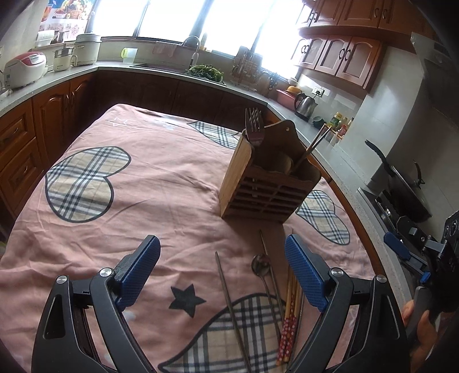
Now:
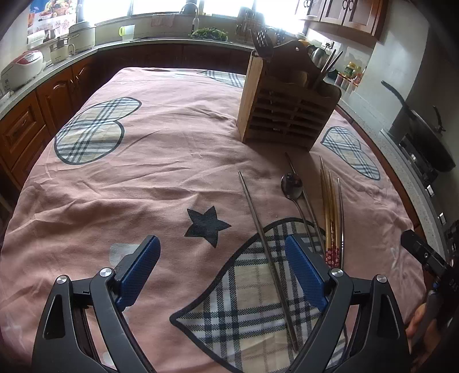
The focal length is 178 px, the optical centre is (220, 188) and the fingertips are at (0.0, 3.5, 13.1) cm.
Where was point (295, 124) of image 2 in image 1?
[273, 204]
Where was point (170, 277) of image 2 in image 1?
[157, 337]
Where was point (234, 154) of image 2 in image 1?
[213, 232]
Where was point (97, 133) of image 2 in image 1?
[87, 189]
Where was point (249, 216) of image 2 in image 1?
[221, 292]
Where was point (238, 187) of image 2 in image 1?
[213, 267]
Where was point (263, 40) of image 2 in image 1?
[256, 123]
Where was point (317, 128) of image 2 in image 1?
[293, 206]
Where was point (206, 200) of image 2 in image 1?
[187, 279]
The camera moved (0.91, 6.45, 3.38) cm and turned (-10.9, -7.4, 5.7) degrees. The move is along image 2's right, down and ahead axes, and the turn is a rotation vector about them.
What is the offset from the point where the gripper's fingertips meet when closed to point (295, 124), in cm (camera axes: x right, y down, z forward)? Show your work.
In image 1: (273, 204)
Lens distortion: too large to triangulate
Estimated depth ≈ 25.8 cm
Right of the camera ≈ 12.2 cm
Down from the camera ≈ -10.4 cm
Offset = (right, down, depth) − fingertips = (12.2, -10.4, 25.8) − (0.0, 3.5, 13.1) = (12.2, -13.9, 12.7) cm
Between the fingers? no
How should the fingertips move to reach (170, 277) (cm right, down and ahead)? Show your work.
In image 1: (157, 337)
Lens distortion: too large to triangulate
Estimated depth ≈ 13.7 cm
Right of the camera ≈ -4.4 cm
Down from the camera ≈ 7.8 cm
Offset = (right, down, depth) − fingertips = (-4.4, 7.8, 13.7) − (0.0, 3.5, 13.1) = (-4.4, 4.3, 0.6) cm
Between the fingers? no
